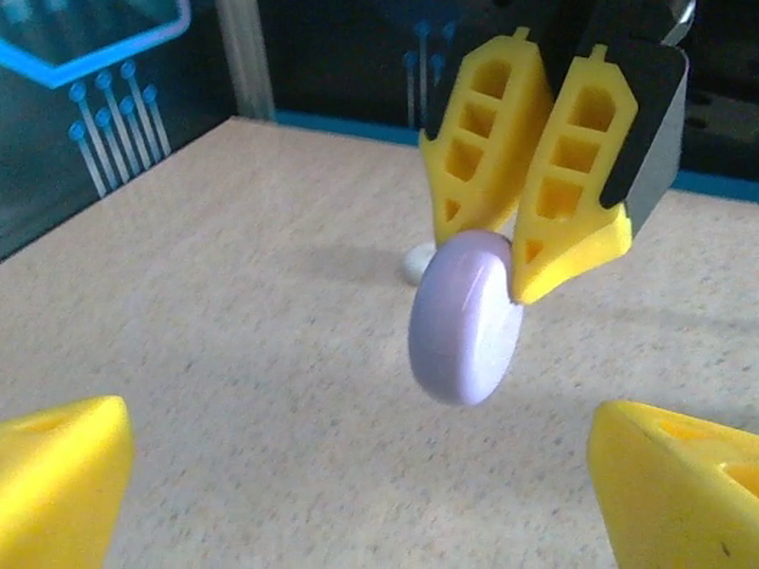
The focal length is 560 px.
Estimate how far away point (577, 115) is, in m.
0.142
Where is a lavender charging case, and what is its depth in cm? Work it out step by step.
Location: (466, 318)
Edges: (447, 403), (485, 232)
Size in the image = √((485 - 447)² + (403 - 232)²) = 175 px
True size ≈ 4.6 cm
Depth = focal length · true size / size in the image = 560 · 4.6 / 175 = 14.7 cm
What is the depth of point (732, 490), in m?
0.061
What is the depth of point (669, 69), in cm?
12.6
